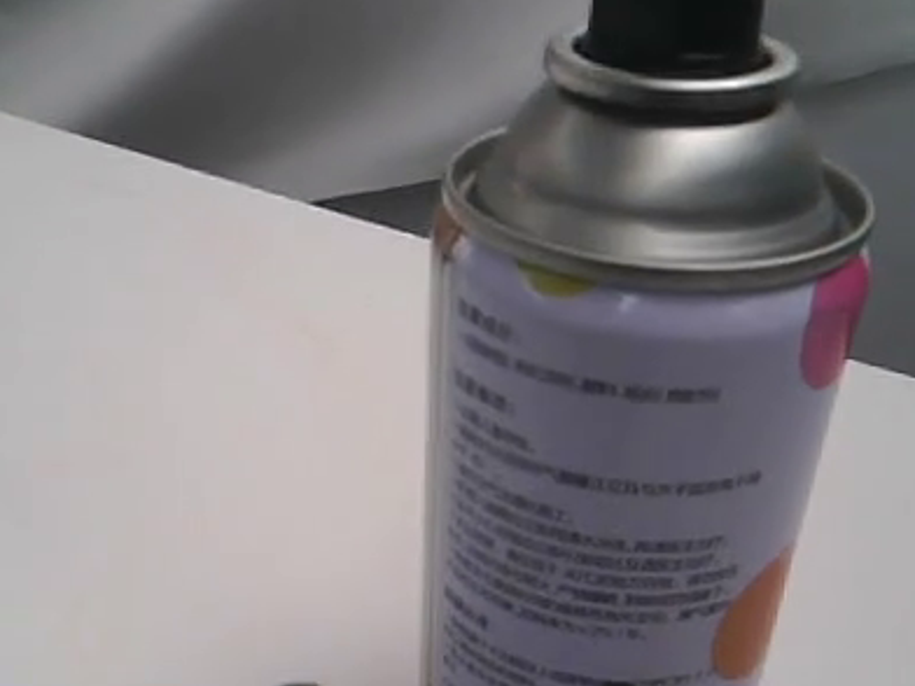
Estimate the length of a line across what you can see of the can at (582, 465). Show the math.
Physical size ~ 5.6 cm
Opposite edges: (425, 461), (812, 471)
Size in pixels = sqrt((812 - 425)**2 + (471 - 461)**2) = 387 px
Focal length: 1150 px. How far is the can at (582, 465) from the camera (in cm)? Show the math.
Depth = focal length * physical size / size in pixels = 1150 * 5.6 / 387 = 16.6 cm
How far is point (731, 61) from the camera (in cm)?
14.0
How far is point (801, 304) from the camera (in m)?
0.141
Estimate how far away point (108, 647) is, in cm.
26.6
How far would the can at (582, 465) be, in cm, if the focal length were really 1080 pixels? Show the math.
Depth = focal length * physical size / size in pixels = 1080 * 5.6 / 387 = 15.6 cm
